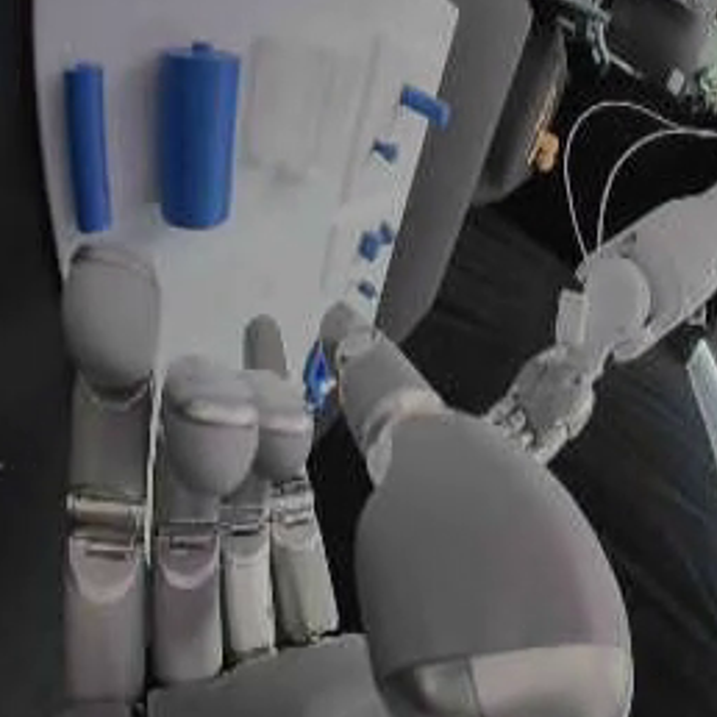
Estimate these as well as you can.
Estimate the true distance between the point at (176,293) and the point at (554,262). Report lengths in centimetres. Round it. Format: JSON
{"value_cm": 332}

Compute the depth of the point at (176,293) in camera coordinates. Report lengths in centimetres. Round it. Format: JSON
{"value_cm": 19}

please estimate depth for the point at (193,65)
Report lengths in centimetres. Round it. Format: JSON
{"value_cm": 11}

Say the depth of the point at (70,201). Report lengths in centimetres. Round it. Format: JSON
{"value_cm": 12}

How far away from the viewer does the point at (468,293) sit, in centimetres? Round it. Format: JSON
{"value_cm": 184}

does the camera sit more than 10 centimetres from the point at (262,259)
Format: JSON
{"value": true}

